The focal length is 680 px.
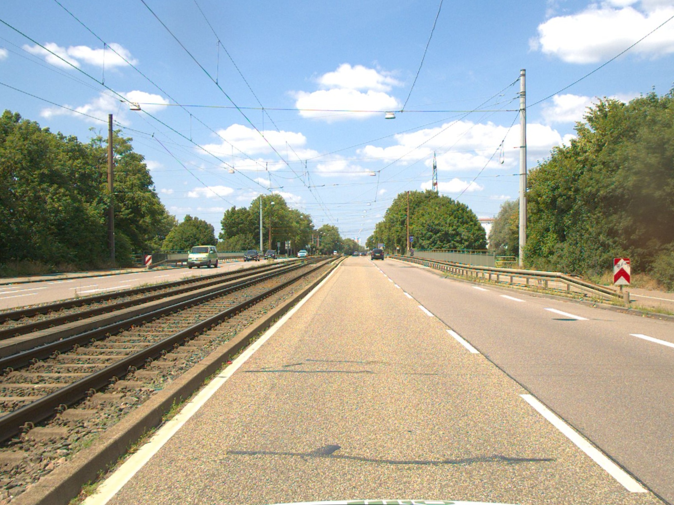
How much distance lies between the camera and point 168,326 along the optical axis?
1327 centimetres

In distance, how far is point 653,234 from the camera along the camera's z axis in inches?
1037

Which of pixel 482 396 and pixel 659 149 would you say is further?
pixel 659 149

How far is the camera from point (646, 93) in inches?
1291

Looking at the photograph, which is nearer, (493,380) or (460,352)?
(493,380)

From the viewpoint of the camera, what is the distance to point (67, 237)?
49.7 meters

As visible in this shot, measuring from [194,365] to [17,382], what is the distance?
1983 mm

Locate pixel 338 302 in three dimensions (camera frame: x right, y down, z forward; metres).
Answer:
(0.04, 1.35, 19.13)

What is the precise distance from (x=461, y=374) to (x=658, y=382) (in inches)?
90.0

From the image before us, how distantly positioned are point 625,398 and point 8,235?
155 feet

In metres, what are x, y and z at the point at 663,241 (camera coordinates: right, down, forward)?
(12.75, -0.42, 26.07)

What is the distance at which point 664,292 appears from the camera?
2198cm

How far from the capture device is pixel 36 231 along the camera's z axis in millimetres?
46733

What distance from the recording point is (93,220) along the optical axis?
51.4m

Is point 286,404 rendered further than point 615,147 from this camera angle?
No

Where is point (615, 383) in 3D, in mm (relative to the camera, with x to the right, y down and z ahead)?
(3219, 1449, 7756)

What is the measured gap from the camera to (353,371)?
8.35 meters

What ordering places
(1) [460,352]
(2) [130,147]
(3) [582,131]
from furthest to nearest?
(2) [130,147]
(3) [582,131]
(1) [460,352]

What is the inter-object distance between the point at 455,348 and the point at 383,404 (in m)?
4.00

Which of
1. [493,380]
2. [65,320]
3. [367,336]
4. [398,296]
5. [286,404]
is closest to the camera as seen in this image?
[286,404]

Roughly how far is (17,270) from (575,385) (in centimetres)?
4123

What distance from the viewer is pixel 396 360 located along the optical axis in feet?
30.5

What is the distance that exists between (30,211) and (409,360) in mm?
41571
